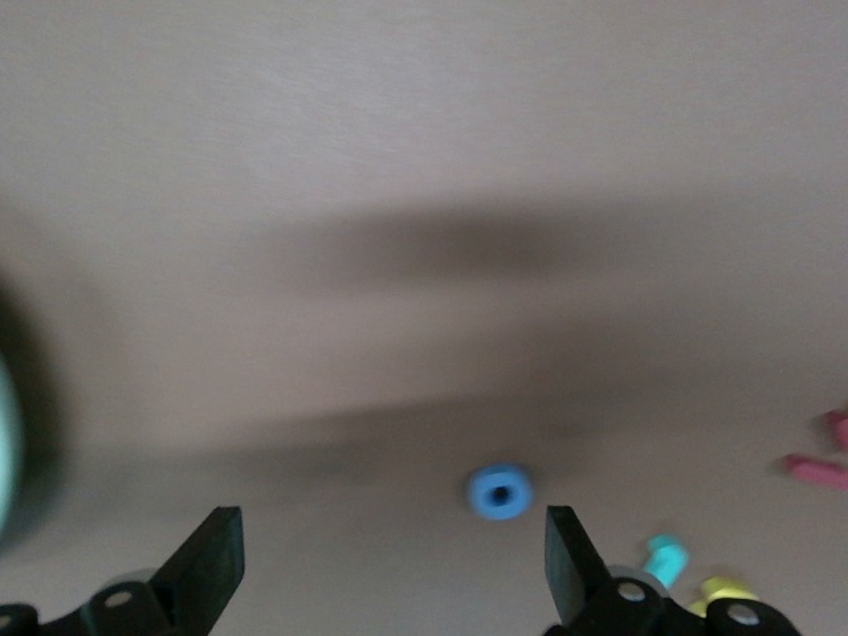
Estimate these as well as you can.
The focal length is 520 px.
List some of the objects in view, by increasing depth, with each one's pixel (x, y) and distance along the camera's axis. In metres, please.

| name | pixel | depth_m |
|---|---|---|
| cyan plastic piece | [11, 439] | 0.195 |
| pink block | [808, 469] | 0.228 |
| cyan plastic piece | [497, 492] | 0.237 |
| cyan plastic piece | [668, 559] | 0.244 |

